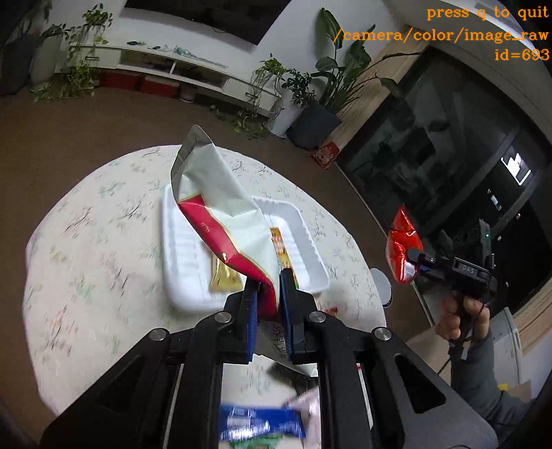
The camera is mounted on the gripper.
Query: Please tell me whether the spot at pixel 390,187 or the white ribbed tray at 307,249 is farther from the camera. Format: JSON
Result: {"estimate": "spot at pixel 390,187"}
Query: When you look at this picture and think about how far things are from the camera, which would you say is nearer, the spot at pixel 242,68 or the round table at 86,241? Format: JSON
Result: {"estimate": "round table at 86,241"}
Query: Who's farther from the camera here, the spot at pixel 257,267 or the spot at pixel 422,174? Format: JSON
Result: {"estimate": "spot at pixel 422,174"}
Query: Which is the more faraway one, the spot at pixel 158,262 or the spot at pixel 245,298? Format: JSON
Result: {"estimate": "spot at pixel 158,262"}
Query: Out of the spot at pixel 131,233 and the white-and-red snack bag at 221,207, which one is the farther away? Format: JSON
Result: {"estimate": "spot at pixel 131,233"}
